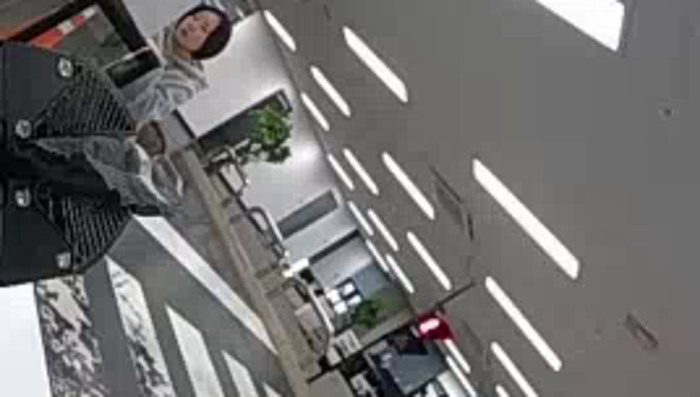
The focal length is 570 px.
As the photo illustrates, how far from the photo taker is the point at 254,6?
27.810 feet

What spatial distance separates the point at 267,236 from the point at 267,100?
2.084m

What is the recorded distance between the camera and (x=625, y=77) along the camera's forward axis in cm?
276.2

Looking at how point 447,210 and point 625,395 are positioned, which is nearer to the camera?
point 625,395

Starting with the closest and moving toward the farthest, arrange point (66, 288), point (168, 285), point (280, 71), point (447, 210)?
point (66, 288) → point (168, 285) → point (447, 210) → point (280, 71)

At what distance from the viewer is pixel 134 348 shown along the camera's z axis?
9.555 feet

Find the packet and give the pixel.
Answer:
[147,173]

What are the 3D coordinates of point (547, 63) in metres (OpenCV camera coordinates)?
(1.122, -0.776, 3.279)

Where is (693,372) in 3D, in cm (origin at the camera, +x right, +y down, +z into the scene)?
(216.5, 109.3, 381.2)

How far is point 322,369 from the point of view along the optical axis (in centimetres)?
722.6

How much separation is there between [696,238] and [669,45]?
1.109 m

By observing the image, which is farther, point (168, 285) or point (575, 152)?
point (168, 285)

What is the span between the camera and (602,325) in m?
4.722

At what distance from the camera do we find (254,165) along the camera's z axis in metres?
8.463

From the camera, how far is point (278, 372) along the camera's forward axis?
6.412 m

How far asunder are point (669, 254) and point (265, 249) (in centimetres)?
585.8

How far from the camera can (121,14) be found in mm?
1665

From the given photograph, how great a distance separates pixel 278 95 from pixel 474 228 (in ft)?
12.796
